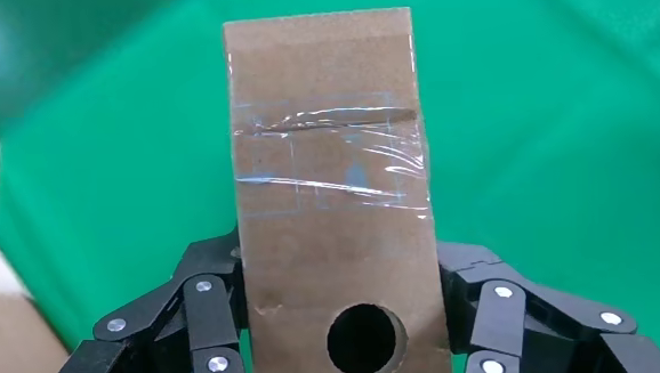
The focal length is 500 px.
Report the depth value at the point at x=77, y=218. Report lengths in mm.
Answer: 419 mm
distance camera the point at x=50, y=119
Report lengths in mm.
Answer: 438 mm
What's the depth to the point at x=225, y=10 (mm)?
Answer: 480 mm
camera to the point at x=477, y=189 distance pls
Report lengths in mm.
Answer: 462 mm
Tell me how far it is between the point at x=77, y=218 and the point at x=134, y=83. Report lengths in mm.
Answer: 135 mm
Work out how far the point at x=26, y=196 is from the camera's viewpoint. Report lengths in mm.
Answer: 418 mm
Report the depth value at the point at x=134, y=83. Report lengths in mm.
Answer: 455 mm
What is the distance between the point at x=477, y=189 and the point at x=225, y=10, measured point to point (mm)?
Answer: 291 mm
